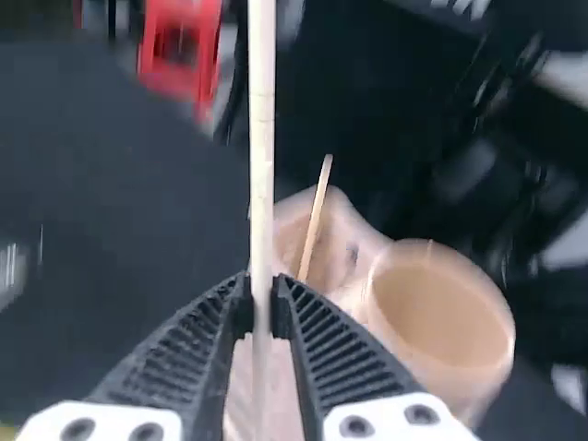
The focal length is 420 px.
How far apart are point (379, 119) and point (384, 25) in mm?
144

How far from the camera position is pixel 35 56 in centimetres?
56.3

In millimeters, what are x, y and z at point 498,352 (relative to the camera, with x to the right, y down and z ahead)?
(102, 66, 213)

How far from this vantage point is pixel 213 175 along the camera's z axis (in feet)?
1.62

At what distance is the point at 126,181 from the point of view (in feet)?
1.50

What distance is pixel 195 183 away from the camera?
0.48 metres

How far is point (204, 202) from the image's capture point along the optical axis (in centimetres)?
46.3

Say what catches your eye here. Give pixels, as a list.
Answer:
- wooden chopstick (262, 137)
- beige basket (342, 232)

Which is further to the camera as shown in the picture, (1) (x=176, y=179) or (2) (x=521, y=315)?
(2) (x=521, y=315)

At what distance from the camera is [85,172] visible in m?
0.45

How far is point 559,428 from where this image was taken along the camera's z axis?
39.1cm

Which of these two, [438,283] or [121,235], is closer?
[438,283]

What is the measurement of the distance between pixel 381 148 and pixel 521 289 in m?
0.86

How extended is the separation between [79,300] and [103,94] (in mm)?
312

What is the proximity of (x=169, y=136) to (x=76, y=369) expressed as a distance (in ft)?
0.99

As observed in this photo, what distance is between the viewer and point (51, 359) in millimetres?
310

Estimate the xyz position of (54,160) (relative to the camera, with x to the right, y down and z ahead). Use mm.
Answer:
(-259, -65, 451)

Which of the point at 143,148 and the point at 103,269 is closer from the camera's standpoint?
the point at 103,269
